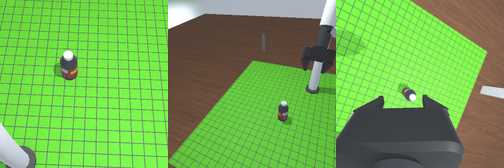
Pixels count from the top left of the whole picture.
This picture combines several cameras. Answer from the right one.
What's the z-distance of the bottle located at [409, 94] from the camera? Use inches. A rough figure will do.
around 17 inches
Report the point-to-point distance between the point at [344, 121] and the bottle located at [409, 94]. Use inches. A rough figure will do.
around 14 inches
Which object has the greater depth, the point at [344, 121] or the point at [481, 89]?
the point at [481, 89]
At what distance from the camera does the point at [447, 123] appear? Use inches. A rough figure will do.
around 4 inches
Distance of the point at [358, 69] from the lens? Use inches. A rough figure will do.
around 17 inches
